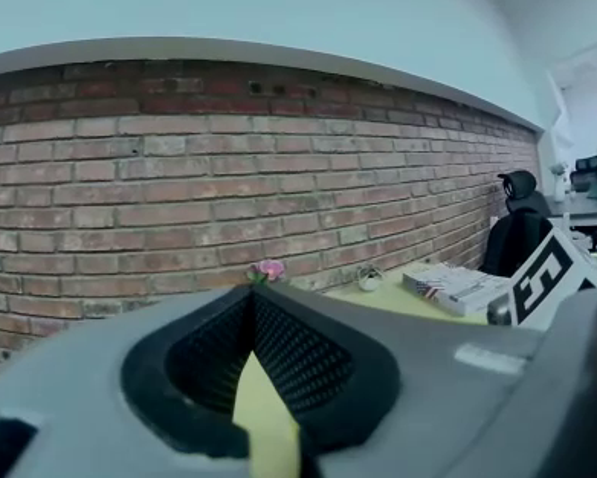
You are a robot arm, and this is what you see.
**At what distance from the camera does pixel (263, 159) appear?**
I'd say 59.2 cm.

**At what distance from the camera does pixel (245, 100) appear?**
I'd say 54.4 cm.

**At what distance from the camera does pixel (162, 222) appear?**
I'd say 49.5 cm.

